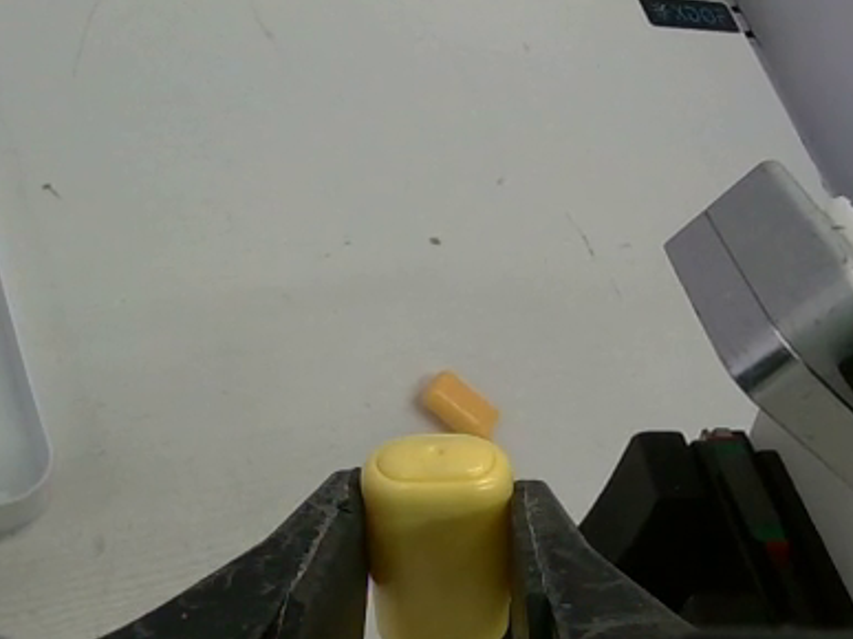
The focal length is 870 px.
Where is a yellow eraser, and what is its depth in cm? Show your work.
Position in the image: (448, 397)
Opposite edges: (427, 382), (492, 432)
Apparent size = sqrt((492 - 427)^2 + (432 - 382)^2) = 82 px
Actual size ≈ 4.3 cm
Depth = focal length * actual size / apparent size = 870 * 4.3 / 82 = 45.6 cm
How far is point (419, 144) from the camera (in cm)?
53.6
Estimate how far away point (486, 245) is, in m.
0.528
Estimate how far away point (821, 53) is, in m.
0.763
